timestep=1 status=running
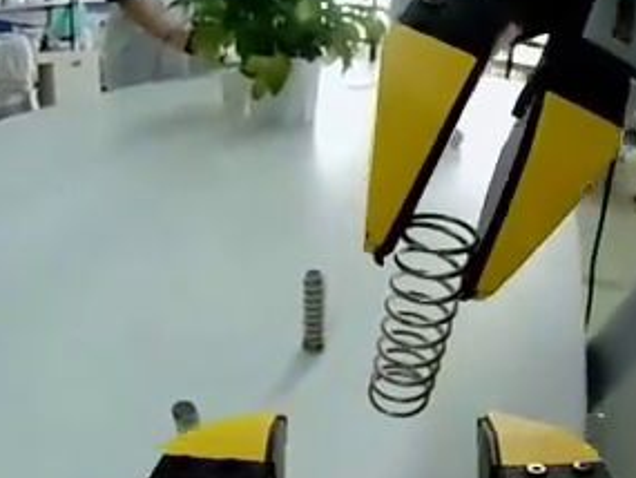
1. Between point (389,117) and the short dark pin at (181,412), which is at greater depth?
The short dark pin at (181,412).
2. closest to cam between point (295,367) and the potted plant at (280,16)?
Point (295,367).
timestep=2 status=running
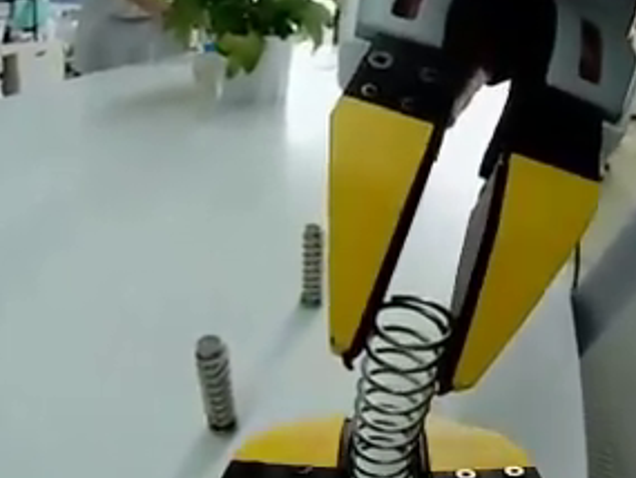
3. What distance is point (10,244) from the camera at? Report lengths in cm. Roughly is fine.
~37 centimeters.
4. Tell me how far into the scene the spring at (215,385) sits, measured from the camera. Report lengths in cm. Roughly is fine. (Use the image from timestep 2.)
~20 centimeters.
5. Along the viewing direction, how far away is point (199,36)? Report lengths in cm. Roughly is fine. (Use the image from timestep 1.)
~81 centimeters.
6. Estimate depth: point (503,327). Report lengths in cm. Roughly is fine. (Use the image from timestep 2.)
~8 centimeters.
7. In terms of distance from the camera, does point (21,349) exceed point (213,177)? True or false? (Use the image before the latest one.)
False.
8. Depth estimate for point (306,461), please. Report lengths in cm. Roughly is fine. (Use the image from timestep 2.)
~9 centimeters.
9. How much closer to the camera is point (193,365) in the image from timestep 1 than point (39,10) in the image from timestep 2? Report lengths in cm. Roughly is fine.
275 centimeters.
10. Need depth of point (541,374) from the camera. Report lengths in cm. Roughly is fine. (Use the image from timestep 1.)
~28 centimeters.
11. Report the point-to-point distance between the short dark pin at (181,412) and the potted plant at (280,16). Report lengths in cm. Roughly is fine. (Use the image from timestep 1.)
~71 centimeters.
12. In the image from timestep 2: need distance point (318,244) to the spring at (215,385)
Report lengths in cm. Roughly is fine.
~13 centimeters.
